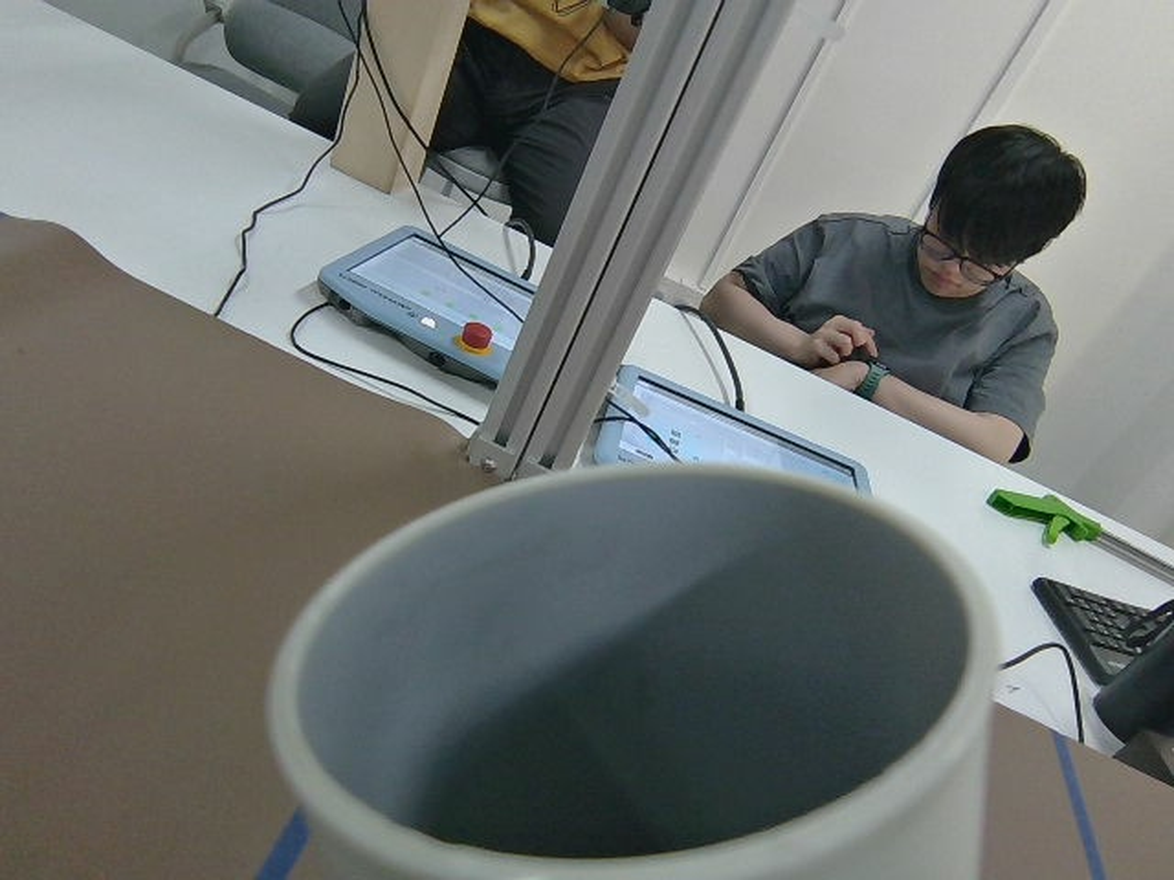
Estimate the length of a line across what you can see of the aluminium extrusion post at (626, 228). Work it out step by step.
Real span ≈ 6.1 cm
Edge pixels: (572, 202), (674, 251)
Span in pixels = √((674 − 572)² + (251 − 202)²) = 113 px
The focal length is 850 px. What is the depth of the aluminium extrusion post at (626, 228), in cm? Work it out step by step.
Distance from the camera = focal length × real span / span in pixels = 850 × 6.1 / 113 = 45.9 cm
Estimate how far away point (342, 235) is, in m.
0.997
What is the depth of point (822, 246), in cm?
147.7
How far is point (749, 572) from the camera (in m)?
0.139
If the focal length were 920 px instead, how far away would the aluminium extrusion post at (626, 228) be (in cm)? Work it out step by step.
Distance from the camera = focal length × real span / span in pixels = 920 × 6.1 / 113 = 49.7 cm
